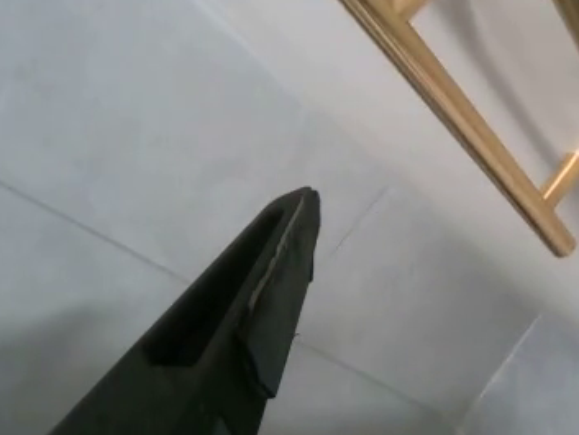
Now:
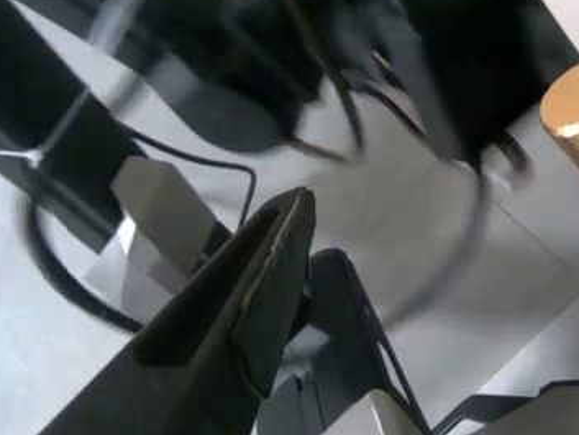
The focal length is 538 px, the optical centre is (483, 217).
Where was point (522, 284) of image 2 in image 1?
out of view
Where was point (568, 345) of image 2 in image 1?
out of view
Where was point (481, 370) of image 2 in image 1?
out of view
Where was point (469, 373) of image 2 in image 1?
out of view
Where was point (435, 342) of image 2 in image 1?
out of view
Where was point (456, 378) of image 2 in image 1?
out of view
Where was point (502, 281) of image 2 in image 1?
out of view
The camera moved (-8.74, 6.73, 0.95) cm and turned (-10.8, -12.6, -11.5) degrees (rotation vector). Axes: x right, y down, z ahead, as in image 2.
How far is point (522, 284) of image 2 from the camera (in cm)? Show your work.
Match in image 1: out of view, so can't triangulate
Depth ≈ 87.8 cm
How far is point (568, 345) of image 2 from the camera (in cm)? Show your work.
Match in image 1: out of view, so can't triangulate
Depth ≈ 96.7 cm
